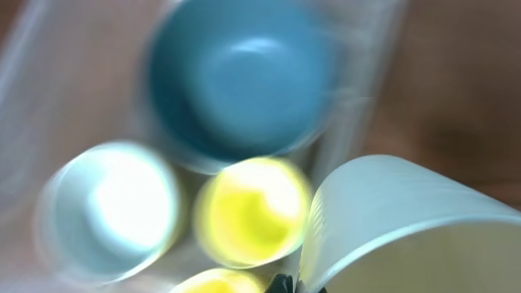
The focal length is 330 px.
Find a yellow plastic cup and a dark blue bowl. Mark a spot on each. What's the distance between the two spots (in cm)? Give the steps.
Yellow plastic cup: pixel (253, 201), depth ≈ 25.7 cm
Dark blue bowl: pixel (242, 62), depth ≈ 35.2 cm
Gap in the image plane ≈ 14.6 cm
Depth gap = 35.2 - 25.7 = 9.5 cm
Distance = √(gap in the image plane² + depth gap²) = √(14.6² + 9.5²) = 17.4 cm
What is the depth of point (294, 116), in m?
0.342
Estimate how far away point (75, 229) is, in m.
0.319
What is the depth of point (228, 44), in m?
0.341
